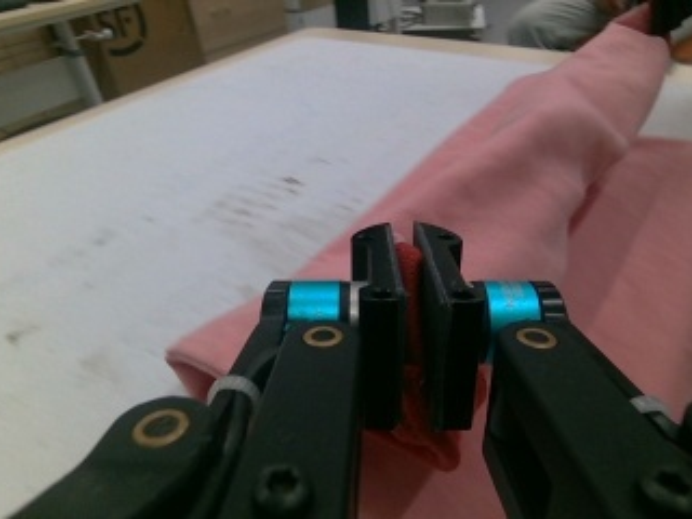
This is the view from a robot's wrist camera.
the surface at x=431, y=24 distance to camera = 294.7 centimeters.
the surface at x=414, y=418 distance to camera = 9.1 centimeters.
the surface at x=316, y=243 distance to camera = 27.0 centimeters.
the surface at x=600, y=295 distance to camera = 21.2 centimeters.
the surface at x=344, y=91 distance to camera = 46.3 centimeters.
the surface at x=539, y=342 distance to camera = 7.1 centimeters.
